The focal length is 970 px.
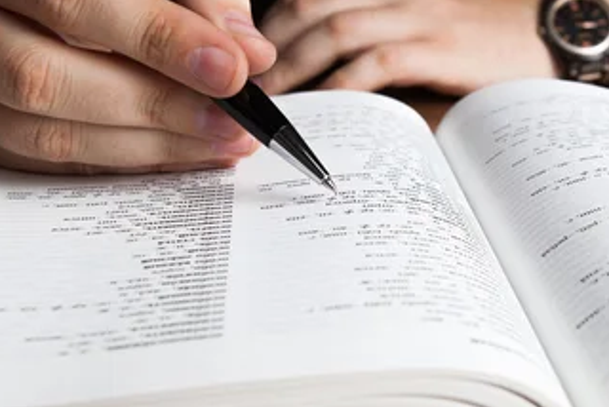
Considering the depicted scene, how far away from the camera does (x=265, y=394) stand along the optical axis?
32 cm

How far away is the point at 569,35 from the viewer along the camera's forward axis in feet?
2.55

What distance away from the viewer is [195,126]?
0.49 meters

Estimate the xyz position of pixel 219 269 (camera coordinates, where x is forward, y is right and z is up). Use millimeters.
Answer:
(398, -34, -27)

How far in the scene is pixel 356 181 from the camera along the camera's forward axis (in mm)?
476

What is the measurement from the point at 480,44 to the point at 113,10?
1.23 ft

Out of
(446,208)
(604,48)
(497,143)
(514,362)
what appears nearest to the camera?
(514,362)

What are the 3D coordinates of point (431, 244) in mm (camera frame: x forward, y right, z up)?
(404, 53, -17)

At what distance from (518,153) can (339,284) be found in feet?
0.65

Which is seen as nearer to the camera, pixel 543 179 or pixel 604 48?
pixel 543 179

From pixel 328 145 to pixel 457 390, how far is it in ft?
0.79

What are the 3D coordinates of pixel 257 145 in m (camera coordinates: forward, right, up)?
(0.52, -0.02, 0.03)

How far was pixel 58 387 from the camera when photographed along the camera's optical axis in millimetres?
324

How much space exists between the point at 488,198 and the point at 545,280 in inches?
3.9

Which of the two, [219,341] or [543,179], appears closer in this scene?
[219,341]

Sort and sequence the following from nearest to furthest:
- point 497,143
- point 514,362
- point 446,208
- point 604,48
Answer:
point 514,362
point 446,208
point 497,143
point 604,48

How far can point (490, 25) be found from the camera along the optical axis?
0.77 m

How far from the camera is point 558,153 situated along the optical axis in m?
0.51

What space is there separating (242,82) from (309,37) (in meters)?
0.26

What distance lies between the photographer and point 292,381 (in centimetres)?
31

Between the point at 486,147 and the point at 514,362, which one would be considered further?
the point at 486,147

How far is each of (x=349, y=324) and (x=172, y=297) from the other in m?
0.08

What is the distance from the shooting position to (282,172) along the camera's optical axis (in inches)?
20.0
